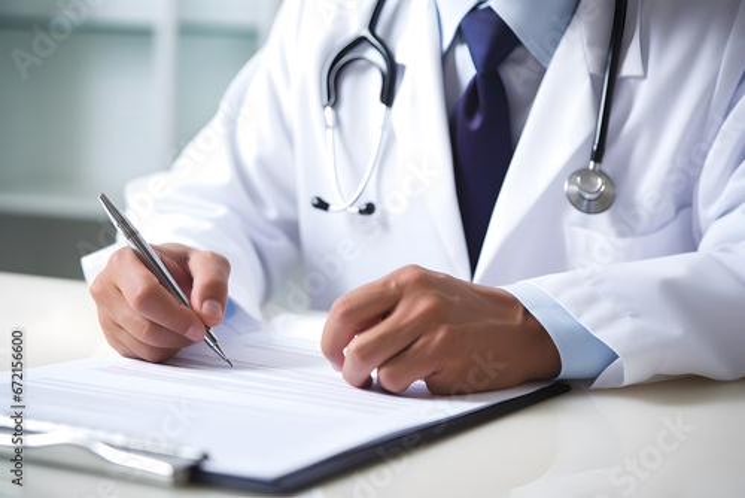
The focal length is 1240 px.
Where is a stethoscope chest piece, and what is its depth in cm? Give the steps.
Pixel: (590, 191)
Endpoints: (565, 182), (614, 199)
Apparent span = √((614 − 565)² + (199 − 182)²) = 52 px
Real span ≈ 4.4 cm
Depth = focal length × real span / apparent span = 1240 × 4.4 / 52 = 104.9 cm
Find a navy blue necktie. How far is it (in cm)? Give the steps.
Pixel: (483, 127)
Endpoints: (471, 273), (489, 11)
Apparent span = √((489 − 471)² + (273 − 11)²) = 263 px
Real span ≈ 23.3 cm
Depth = focal length × real span / apparent span = 1240 × 23.3 / 263 = 109.9 cm
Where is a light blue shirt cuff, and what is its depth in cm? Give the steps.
Pixel: (565, 334)
Endpoints: (519, 282), (601, 372)
Apparent span = √((601 − 519)² + (372 − 282)²) = 122 px
Real span ≈ 8.5 cm
Depth = focal length × real span / apparent span = 1240 × 8.5 / 122 = 86.4 cm
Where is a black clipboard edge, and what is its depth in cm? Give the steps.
Pixel: (380, 448)
Endpoints: (195, 480), (571, 388)
Apparent span = √((571 − 195)² + (480 − 388)²) = 387 px
Real span ≈ 21.7 cm
Depth = focal length × real span / apparent span = 1240 × 21.7 / 387 = 69.5 cm
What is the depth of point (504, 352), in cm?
84.9
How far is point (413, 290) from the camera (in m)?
0.84
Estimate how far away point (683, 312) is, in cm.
88.4
